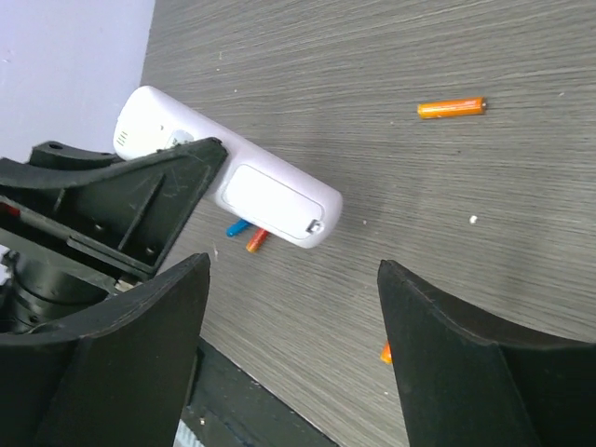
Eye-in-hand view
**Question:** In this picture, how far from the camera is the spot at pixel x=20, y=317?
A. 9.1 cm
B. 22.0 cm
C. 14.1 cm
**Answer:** B

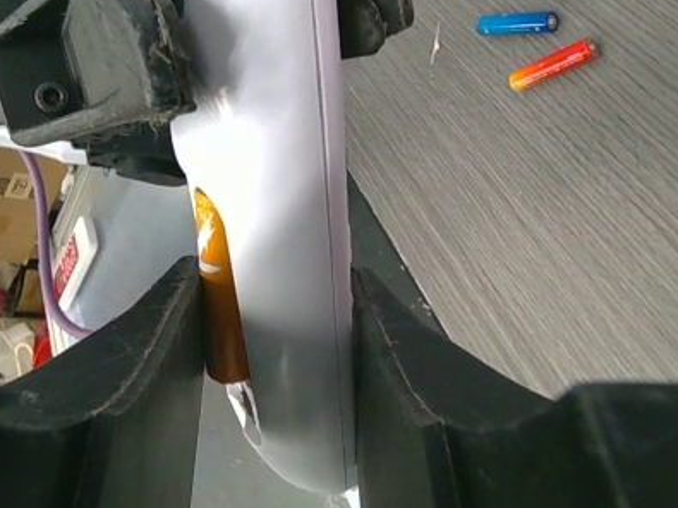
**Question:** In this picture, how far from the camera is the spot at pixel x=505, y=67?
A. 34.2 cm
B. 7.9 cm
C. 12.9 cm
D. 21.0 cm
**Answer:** A

